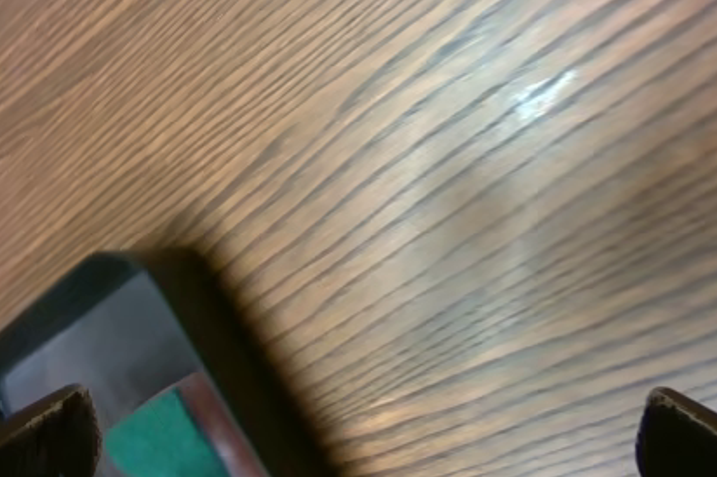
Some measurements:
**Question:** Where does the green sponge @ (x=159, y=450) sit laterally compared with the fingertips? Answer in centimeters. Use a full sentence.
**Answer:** For the fingers to line up with the green sponge @ (x=159, y=450), the hand should shift 9.1 cm left.

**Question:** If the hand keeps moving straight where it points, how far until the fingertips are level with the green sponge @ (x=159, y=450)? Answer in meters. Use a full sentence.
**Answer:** The forward distance from the fingertips along the gripper's pointing direction to the green sponge @ (x=159, y=450) is 0.108 m.

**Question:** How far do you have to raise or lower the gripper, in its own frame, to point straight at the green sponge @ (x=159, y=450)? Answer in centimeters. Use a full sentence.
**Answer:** For the arm to point straight at the green sponge @ (x=159, y=450), its up/down shift in the gripper's frame is 12.7 cm down.

